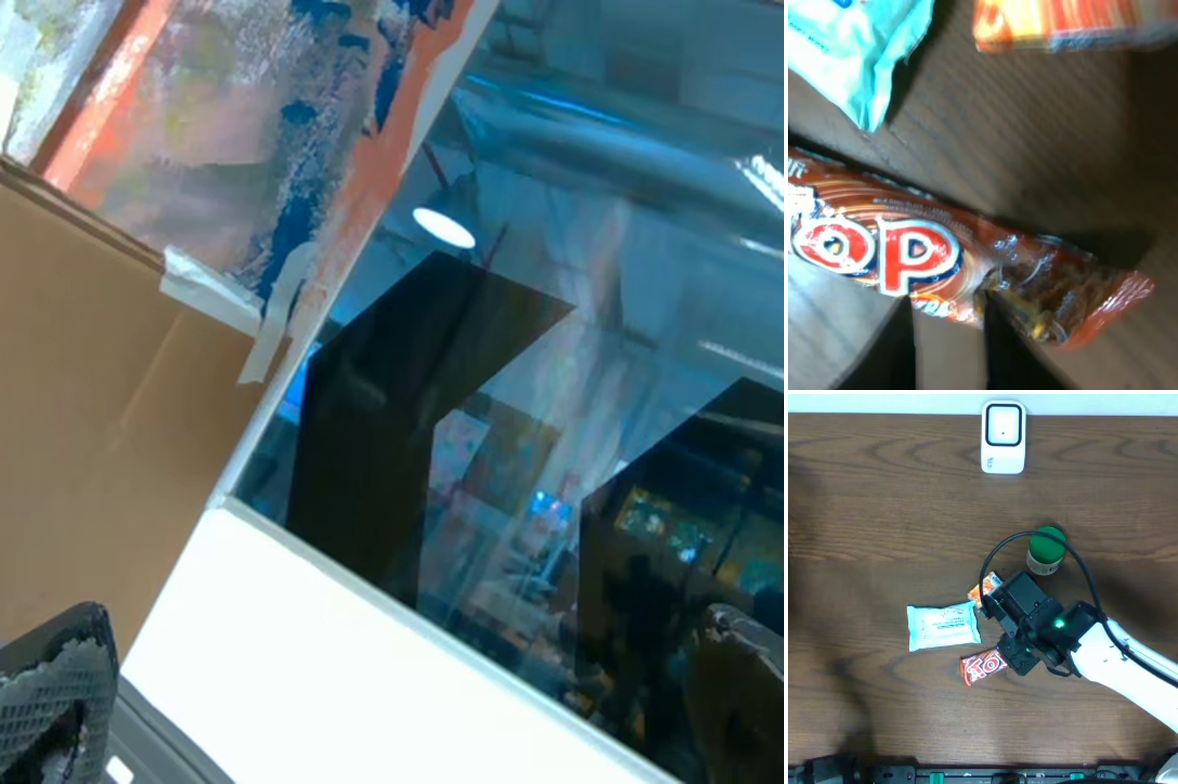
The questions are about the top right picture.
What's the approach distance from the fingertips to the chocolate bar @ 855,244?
4.5 cm

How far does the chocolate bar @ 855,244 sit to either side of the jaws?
left: 3.3 cm

